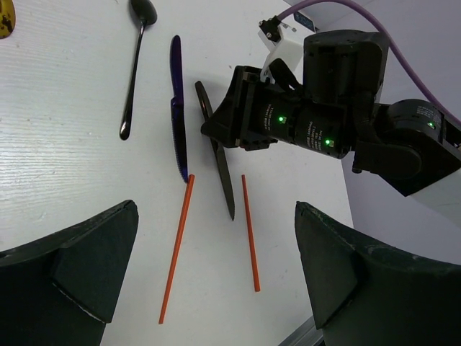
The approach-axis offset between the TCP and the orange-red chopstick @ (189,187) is six inches.
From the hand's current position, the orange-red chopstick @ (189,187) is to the left.
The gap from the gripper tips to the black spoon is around thirteen inches.
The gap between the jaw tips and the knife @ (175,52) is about thirteen inches.
